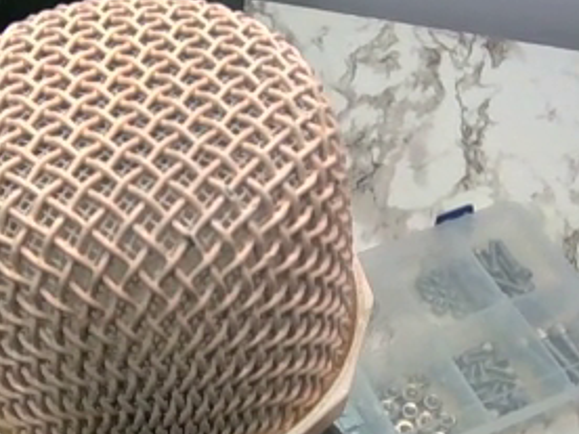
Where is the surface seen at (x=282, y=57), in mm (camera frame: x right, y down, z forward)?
(-1, -18, 98)

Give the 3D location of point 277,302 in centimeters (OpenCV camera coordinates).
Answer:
(-0.1, 1.0, 9.0)

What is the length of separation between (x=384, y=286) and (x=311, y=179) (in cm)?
43.8

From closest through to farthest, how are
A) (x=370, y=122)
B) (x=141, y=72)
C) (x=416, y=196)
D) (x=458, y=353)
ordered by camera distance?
(x=141, y=72)
(x=458, y=353)
(x=416, y=196)
(x=370, y=122)

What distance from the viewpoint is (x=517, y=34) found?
76.6 centimetres

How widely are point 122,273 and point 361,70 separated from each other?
2.093 feet

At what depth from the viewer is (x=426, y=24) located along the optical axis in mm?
780

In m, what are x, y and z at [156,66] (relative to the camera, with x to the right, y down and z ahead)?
(-0.015, -0.016, 0.091)

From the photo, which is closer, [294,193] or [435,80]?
[294,193]

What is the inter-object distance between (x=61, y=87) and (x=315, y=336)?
0.041 m

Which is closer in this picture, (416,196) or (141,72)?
(141,72)

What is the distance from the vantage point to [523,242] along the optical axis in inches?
20.99

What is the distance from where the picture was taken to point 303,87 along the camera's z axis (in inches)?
3.82

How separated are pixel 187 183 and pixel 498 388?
0.414 metres

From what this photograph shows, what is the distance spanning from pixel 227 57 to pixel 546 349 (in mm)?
426

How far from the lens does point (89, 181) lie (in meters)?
0.082

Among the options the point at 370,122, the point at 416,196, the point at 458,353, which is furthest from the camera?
the point at 370,122

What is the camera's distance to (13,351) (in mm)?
87

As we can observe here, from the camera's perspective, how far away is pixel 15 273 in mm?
83

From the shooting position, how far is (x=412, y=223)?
59.4 cm

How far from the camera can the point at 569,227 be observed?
0.594 metres

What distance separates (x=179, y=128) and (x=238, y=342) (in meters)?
0.024
